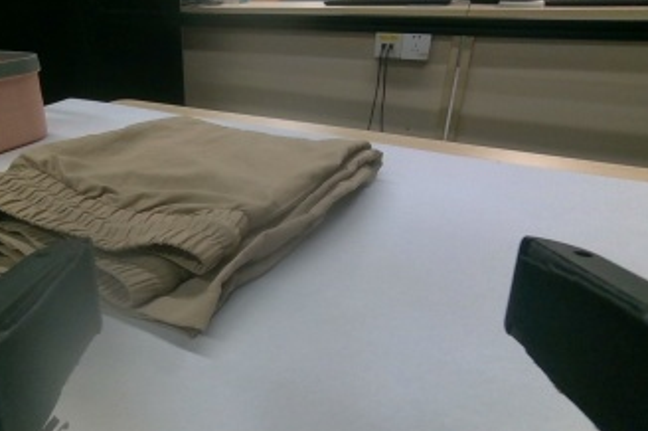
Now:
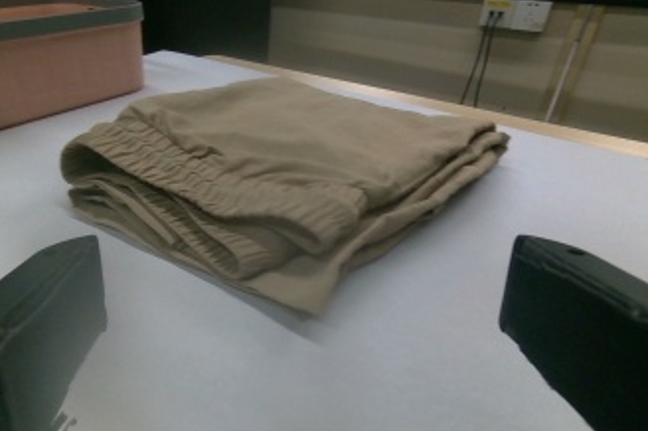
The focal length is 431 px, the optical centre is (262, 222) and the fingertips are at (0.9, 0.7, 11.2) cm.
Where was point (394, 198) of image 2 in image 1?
[275, 216]
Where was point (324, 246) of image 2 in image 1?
[207, 266]
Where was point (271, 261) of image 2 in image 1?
[160, 287]
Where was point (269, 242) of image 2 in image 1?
[159, 268]
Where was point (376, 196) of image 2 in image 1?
[256, 216]
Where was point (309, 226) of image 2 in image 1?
[190, 249]
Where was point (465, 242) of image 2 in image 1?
[345, 249]
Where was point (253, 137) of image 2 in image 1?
[149, 174]
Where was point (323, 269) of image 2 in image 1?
[207, 288]
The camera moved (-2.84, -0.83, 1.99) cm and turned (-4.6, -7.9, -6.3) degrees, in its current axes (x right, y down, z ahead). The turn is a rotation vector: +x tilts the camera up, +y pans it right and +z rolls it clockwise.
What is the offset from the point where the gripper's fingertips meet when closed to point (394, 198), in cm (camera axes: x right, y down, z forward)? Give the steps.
Match in image 1: (275, 216)
Lens distortion: small
Without the rotation = (275, 216) rotated by (4.6, 7.9, 6.3) degrees = (338, 186)
Shift in x = 338 - 394 = -56 px
Pixels from centre = 338 - 262 = 76 px
Depth = (focal length * move right - pixels from centre * move ahead) / shift = (431 * (-2.84) - 76 * 1.99) / (-56) = (-1224.04 - 151.24) / (-56) = -1375.28 / (-56) = 24.6 cm
Right of the camera = (x - centre x) * depth / focal length = (394 - 262) * 24.6 / 431 = 7.5 cm
Down from the camera = (y - centre y) * depth / focal length = (198 - 222) * 24.6 / 431 = -1.4 cm
From the fingertips = (right, down, depth) - fingertips = (7.5, -1.4, 24.6) - (0.9, 0.7, 11.2) = (6.6, -2.1, 13.4) cm
Between the fingers? no
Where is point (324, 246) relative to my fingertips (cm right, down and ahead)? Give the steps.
Match in image 1: (207, 266)
Lens distortion: small
Without the rotation = (207, 266) rotated by (4.6, 7.9, 6.3) degrees = (264, 228)
Shift in x = 264 - 324 = -60 px
Pixels from centre = 264 - 262 = 2 px
Depth = (focal length * move right - pixels from centre * move ahead) / shift = (431 * (-2.84) - 2 * 1.99) / (-60) = (-1224.04 - 3.98) / (-60) = -1228.02 / (-60) = 20.5 cm
Right of the camera = (x - centre x) * depth / focal length = (324 - 262) * 20.5 / 431 = 2.9 cm
Down from the camera = (y - centre y) * depth / focal length = (246 - 222) * 20.5 / 431 = 1.1 cm
From the fingertips = (right, down, depth) - fingertips = (2.9, 1.1, 20.5) - (0.9, 0.7, 11.2) = (2.0, 0.4, 9.3) cm
Between the fingers? no
